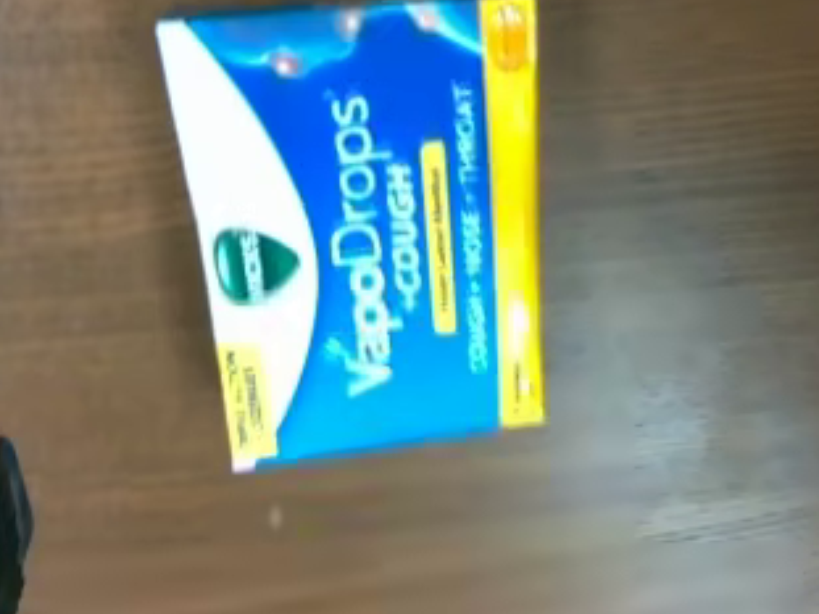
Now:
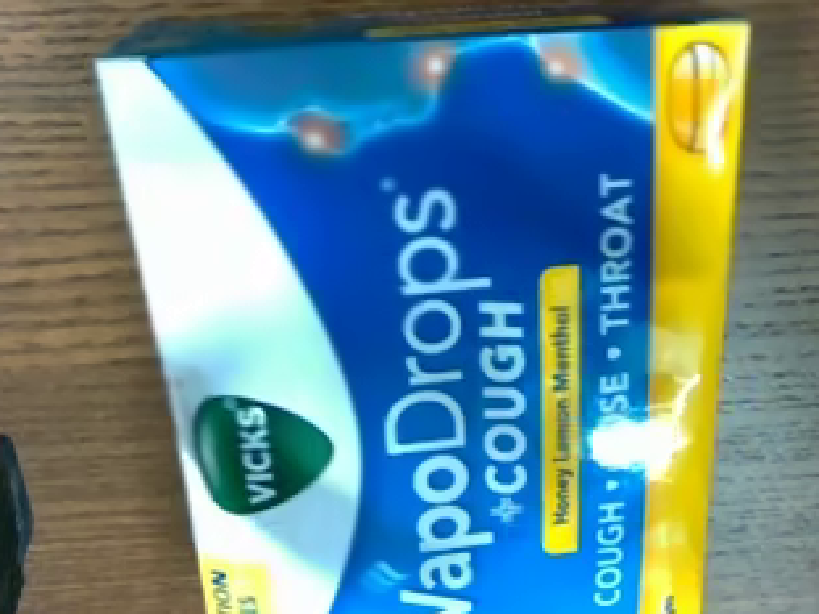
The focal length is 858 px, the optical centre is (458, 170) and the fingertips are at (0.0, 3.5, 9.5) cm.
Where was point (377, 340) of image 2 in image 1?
[325, 192]
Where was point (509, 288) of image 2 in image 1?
[403, 157]
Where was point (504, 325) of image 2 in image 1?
[401, 181]
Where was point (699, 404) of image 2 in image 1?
[526, 231]
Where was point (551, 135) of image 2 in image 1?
[423, 63]
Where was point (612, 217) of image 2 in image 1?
[462, 112]
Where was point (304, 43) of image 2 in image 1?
[277, 10]
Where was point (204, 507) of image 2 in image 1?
[219, 305]
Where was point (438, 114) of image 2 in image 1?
[355, 52]
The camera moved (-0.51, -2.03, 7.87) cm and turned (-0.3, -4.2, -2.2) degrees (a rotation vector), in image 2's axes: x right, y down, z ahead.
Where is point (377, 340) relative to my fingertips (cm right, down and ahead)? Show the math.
In image 1: (325, 192)
Lens distortion: small
Corrected for the turn = (325, 192) rotated by (0.3, 4.2, 2.2) degrees = (388, 183)
Disparity in y = 183 - 340 = -157 px
Pixels from centre = 183 - 170 = 13 px
Depth = (focal length * move down - pixels from centre * move ahead) / disparity = (858 * (-2.03) - 13 * 7.87) / (-157) = (-1741.74 - 102.31) / (-157) = -1844.05 / (-157) = 11.7 cm
Right of the camera = (x - centre x) * depth / focal length = (377 - 458) * 11.7 / 858 = -1.1 cm
Down from the camera = (y - centre y) * depth / focal length = (340 - 170) * 11.7 / 858 = 2.3 cm
From the fingertips = (right, down, depth) - fingertips = (-1.1, 2.3, 11.7) - (0.0, 3.5, 9.5) = (-1.1, -1.2, 2.2) cm
Would closing now pinch that exact spot? no
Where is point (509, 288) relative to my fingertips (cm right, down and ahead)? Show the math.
In image 1: (403, 157)
Lens distortion: small
Corrected for the turn = (403, 157) rotated by (0.3, 4.2, 2.2) degrees = (467, 152)
Disparity in y = 152 - 288 = -136 px
Pixels from centre = 152 - 170 = -18 px
Depth = (focal length * move down - pixels from centre * move ahead) / disparity = (858 * (-2.03) - (-18) * 7.87) / (-136) = (-1741.74 - (-141.66)) / (-136) = -1600.08 / (-136) = 11.8 cm
Right of the camera = (x - centre x) * depth / focal length = (509 - 458) * 11.8 / 858 = 0.7 cm
Down from the camera = (y - centre y) * depth / focal length = (288 - 170) * 11.8 / 858 = 1.6 cm
From the fingertips = (right, down, depth) - fingertips = (0.7, 1.6, 11.8) - (0.0, 3.5, 9.5) = (0.7, -1.9, 2.3) cm
Would closing now pinch that exact spot? no
